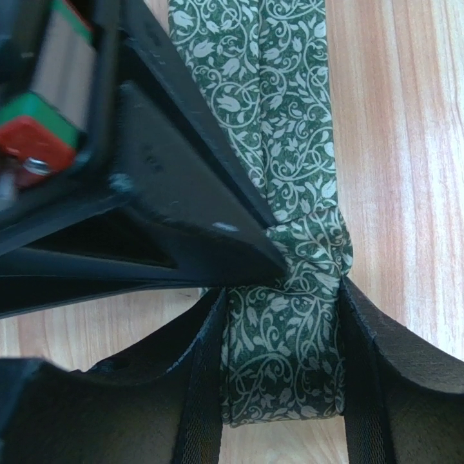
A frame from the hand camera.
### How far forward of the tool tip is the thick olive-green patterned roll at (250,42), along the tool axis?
5.6 cm.

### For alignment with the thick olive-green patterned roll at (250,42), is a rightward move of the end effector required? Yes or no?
No.

